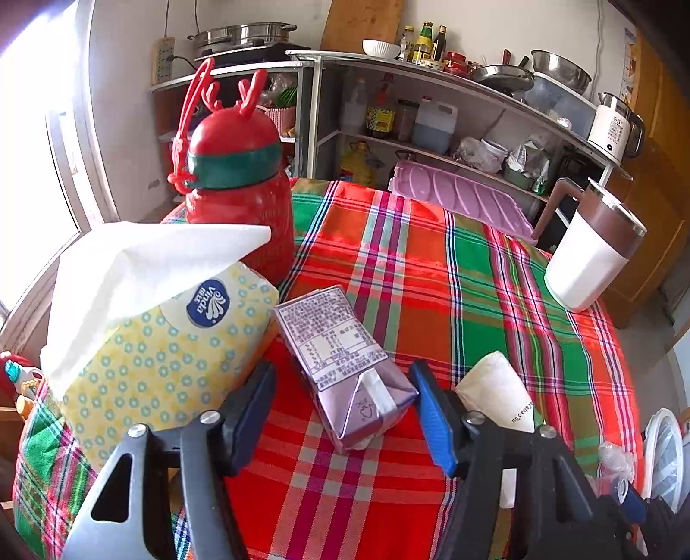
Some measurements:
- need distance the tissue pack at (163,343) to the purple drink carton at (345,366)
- Close to 8.3 cm.
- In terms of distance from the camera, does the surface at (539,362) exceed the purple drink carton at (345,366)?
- yes
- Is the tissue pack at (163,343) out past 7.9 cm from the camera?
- yes
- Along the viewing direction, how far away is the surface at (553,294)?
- Somewhere near 23.1 cm.
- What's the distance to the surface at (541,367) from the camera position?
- Roughly 16.9 cm.
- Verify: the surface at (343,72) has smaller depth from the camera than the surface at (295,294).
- no
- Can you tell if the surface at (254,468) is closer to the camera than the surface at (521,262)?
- yes
